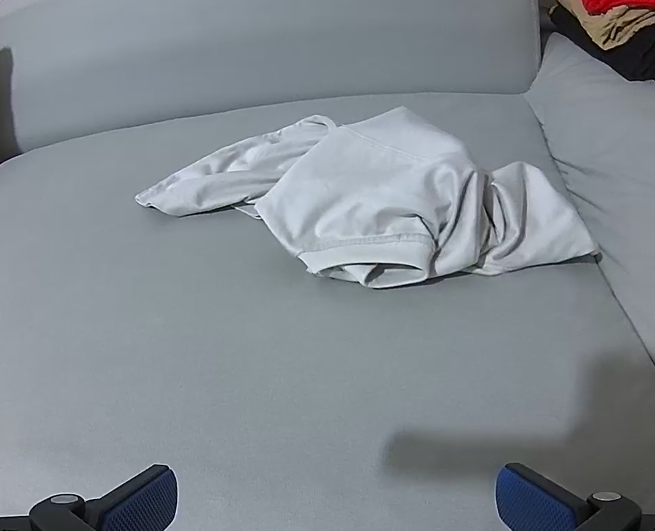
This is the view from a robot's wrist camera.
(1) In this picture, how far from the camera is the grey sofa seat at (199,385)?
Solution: Approx. 323mm
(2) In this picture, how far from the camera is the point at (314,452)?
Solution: Approx. 282mm
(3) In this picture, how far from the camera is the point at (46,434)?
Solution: Approx. 309mm
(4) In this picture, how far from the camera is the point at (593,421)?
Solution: Approx. 276mm
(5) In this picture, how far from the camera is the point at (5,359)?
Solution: Approx. 369mm
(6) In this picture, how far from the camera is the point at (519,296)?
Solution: Approx. 357mm
